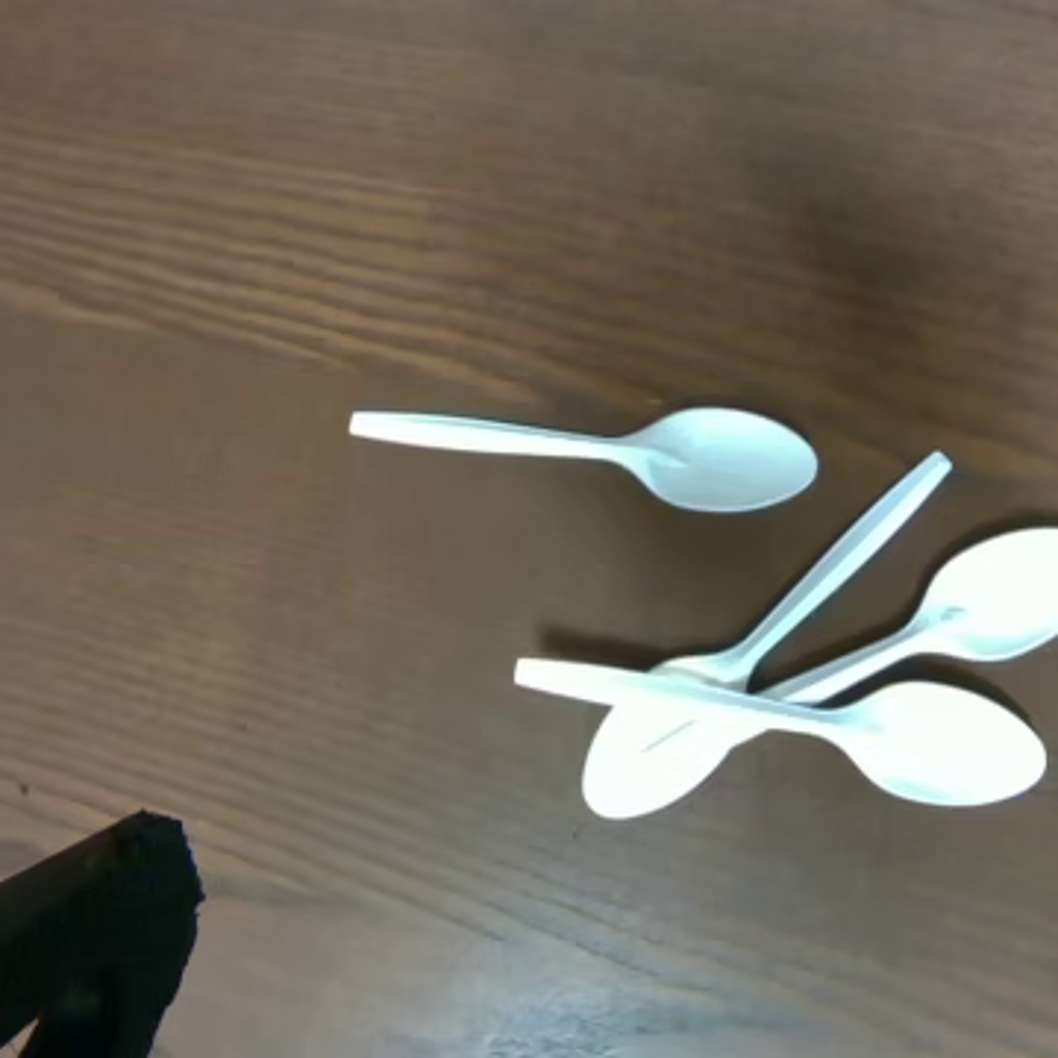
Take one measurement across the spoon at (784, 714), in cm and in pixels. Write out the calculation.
Physical size ≈ 17.3 cm
Opposite edges: (520, 661), (1044, 766)
Apparent size = sqrt((1044 - 520)^2 + (766 - 661)^2) = 534 px
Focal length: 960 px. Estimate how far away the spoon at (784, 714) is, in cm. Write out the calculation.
Depth = focal length * physical size / apparent size = 960 * 17.3 / 534 = 31.1 cm
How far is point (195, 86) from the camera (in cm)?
39.2
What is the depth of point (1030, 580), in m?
0.314
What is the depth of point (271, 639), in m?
0.335
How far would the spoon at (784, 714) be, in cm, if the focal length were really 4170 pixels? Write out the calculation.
Depth = focal length * physical size / apparent size = 4170 * 17.3 / 534 = 135.1 cm
